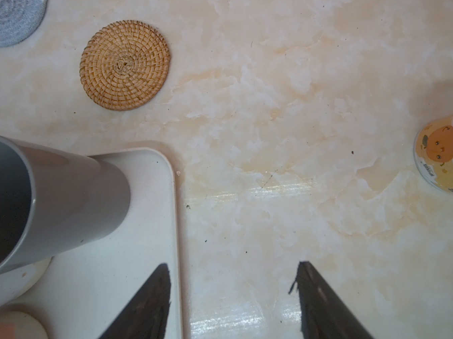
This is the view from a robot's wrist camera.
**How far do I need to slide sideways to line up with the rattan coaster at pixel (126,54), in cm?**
left by 12.4cm

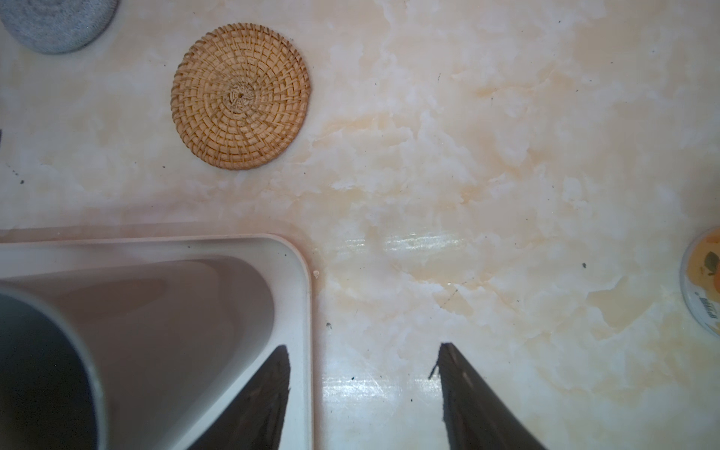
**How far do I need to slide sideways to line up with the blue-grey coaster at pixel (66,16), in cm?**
left by 23.6cm

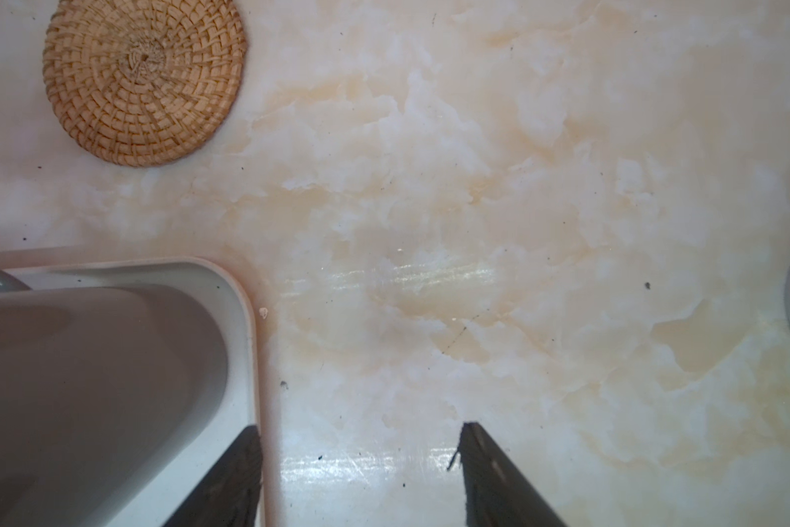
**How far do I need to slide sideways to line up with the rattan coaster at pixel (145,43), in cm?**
left by 11.0cm

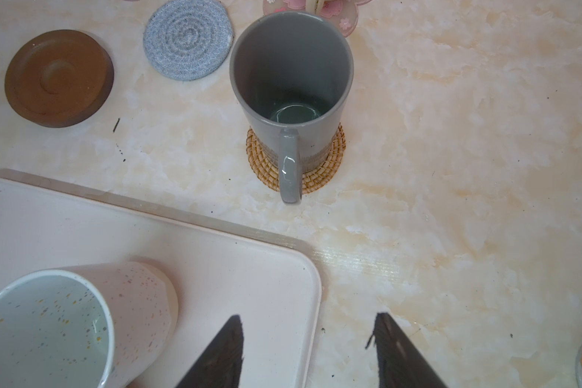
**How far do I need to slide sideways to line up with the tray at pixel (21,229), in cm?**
left by 28.6cm

